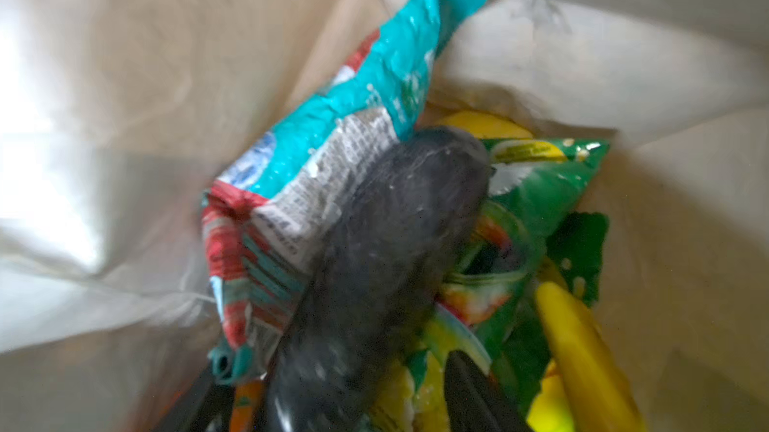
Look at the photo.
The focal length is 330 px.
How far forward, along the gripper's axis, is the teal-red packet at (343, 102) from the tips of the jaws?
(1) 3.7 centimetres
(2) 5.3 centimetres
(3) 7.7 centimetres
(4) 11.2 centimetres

1

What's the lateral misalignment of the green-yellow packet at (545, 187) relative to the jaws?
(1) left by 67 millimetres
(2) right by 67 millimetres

2

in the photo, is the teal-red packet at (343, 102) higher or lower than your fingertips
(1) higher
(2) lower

1

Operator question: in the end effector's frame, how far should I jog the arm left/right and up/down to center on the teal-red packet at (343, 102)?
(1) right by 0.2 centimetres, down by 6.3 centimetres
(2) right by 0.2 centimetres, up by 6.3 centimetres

2

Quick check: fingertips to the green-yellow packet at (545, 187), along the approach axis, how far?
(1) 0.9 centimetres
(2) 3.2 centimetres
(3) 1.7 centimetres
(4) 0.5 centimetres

2

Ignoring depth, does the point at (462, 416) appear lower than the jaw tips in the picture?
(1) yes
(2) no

1

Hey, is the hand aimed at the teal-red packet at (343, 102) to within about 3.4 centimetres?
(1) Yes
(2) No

2

